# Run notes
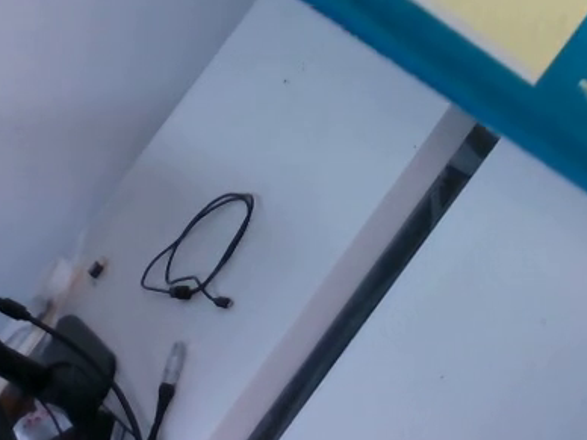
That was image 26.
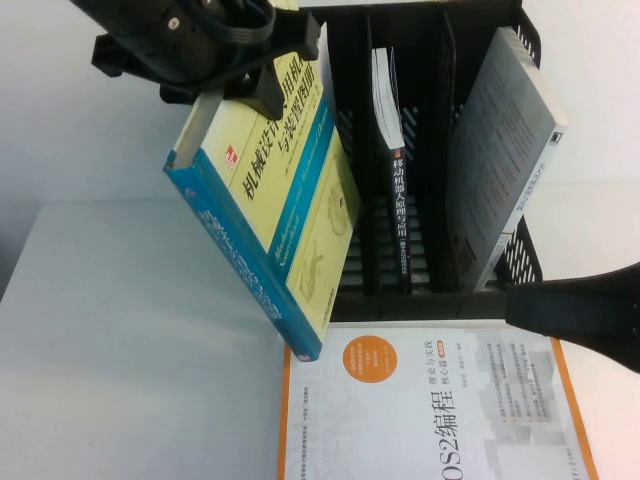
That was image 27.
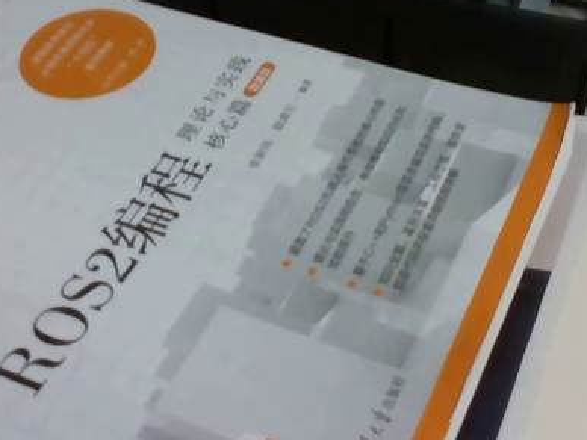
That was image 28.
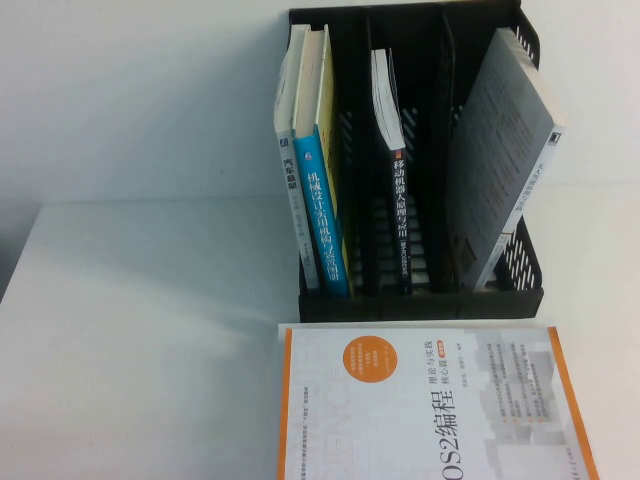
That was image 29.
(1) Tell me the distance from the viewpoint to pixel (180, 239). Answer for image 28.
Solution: Depth: 29.5 cm.
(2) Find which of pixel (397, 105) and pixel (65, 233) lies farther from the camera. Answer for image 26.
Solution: It's pixel (65, 233).
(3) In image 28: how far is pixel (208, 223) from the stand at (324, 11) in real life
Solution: Straight line: 12.7 cm.
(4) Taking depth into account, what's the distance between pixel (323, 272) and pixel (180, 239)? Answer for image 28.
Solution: Roughly 4.7 cm.
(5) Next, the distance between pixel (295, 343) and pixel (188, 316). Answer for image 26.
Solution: About 16.3 cm, straight-line.
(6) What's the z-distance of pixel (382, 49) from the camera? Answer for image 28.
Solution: Its depth is about 38.3 cm.
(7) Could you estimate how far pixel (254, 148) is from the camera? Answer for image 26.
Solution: Depth: 98.3 cm.
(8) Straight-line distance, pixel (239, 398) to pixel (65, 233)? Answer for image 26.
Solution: Just about 56.1 cm.
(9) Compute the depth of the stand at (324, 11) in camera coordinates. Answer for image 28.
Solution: I'd estimate 38.2 cm.
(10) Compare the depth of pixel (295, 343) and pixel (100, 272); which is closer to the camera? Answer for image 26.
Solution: That's pixel (295, 343).
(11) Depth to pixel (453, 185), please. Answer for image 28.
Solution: 30.2 cm or so.
